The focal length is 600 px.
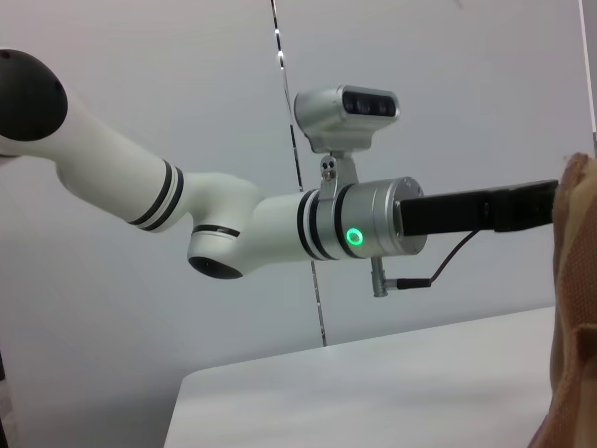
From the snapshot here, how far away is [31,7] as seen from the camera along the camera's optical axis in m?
0.748

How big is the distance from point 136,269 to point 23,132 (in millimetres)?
372

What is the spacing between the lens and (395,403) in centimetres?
64.5

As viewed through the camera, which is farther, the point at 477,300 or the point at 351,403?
the point at 477,300

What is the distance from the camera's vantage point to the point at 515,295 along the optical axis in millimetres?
868

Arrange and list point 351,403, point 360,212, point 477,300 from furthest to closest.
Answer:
point 477,300, point 351,403, point 360,212

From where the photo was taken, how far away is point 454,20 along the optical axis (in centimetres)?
79.8

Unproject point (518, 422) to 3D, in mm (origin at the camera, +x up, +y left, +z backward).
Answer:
(-187, -207, -572)

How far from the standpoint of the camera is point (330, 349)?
0.837 metres

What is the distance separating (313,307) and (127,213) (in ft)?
1.214

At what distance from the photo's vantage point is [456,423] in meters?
0.588

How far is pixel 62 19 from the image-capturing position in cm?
75.4

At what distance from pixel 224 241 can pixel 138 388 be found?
369mm

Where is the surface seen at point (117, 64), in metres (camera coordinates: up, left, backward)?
(0.200, 0.226, -0.768)

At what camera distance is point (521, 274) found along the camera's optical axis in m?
0.866

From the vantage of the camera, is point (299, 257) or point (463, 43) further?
point (463, 43)

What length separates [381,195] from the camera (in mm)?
478

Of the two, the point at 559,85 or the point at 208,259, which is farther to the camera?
the point at 559,85

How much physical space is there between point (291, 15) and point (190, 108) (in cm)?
17.4

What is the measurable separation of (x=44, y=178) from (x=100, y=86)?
13.5 centimetres

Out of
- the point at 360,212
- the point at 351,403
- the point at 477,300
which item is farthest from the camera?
the point at 477,300

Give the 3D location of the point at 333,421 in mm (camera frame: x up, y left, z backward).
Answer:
(-204, -36, -626)

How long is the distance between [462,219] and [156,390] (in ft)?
1.773
